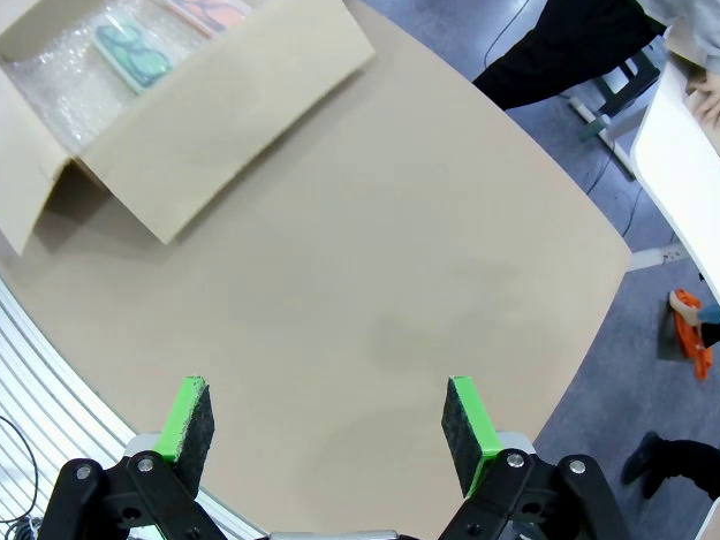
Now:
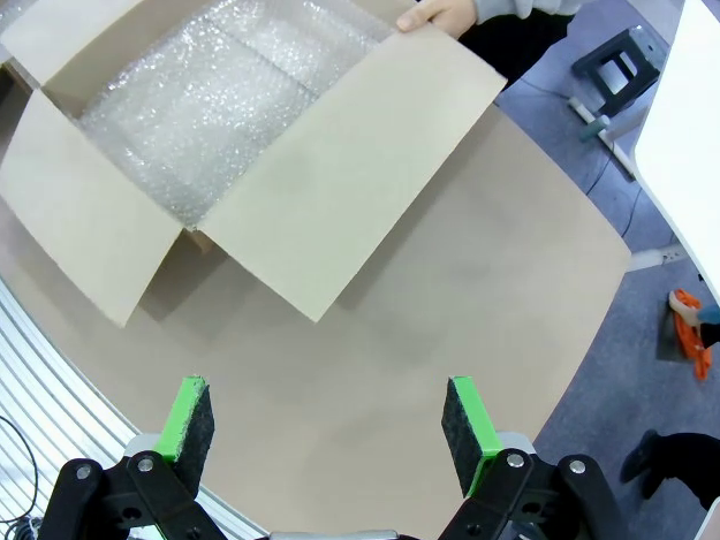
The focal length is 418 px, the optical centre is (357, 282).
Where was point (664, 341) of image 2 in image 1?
[664, 341]
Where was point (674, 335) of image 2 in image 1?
[675, 335]
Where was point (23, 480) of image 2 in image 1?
[23, 480]
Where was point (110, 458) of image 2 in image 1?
[109, 458]
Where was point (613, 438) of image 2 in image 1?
[614, 437]
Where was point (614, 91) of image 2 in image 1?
[615, 90]
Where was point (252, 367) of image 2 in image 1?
[251, 367]
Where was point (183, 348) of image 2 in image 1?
[182, 347]
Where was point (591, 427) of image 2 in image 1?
[592, 427]
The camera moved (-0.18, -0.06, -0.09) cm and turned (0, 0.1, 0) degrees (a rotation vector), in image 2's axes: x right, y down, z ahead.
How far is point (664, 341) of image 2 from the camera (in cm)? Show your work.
In image 1: (664, 341)
Lens distortion: too large to triangulate
Depth by eye ≈ 163.6 cm
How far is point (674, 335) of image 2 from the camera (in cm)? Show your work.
In image 1: (675, 335)
Lens distortion: too large to triangulate
Depth by eye ≈ 165.8 cm
